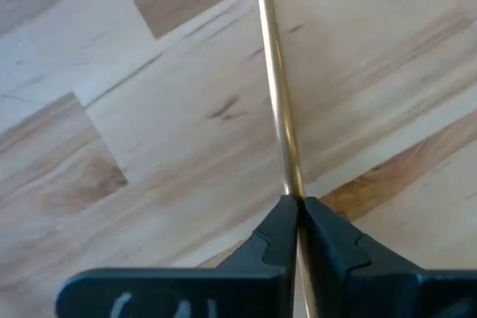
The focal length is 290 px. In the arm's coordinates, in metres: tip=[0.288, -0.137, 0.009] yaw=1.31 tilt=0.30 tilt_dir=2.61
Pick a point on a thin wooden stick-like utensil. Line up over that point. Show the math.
Thin wooden stick-like utensil: at (276, 105)
Going straight down, the gripper lands at: (299, 206)
Gap right in the picture ≈ -0.010 m
Gap up in the picture ≈ 0.040 m
Picture right, in the arm's axes = (cos(yaw), sin(yaw)) = (cos(1.31), sin(1.31)) = (0.258, 0.966)
Picture up, in the arm's axes = (-sin(yaw), cos(yaw)) = (-0.966, 0.258)
Move = gap right · picture right + gap up · picture up = -0.010 · (0.258, 0.966) + 0.040 · (-0.966, 0.258) = (-0.041, 0.001) m
New position = tip + move = (0.288, -0.137) + (-0.041, 0.001) = (0.247, -0.136) m
Length of the move = √((-0.041)² + 0.001²) = 0.041 m
Lined up before moving (within 0.02 m)? 0.041 ≥ 0.02, so no
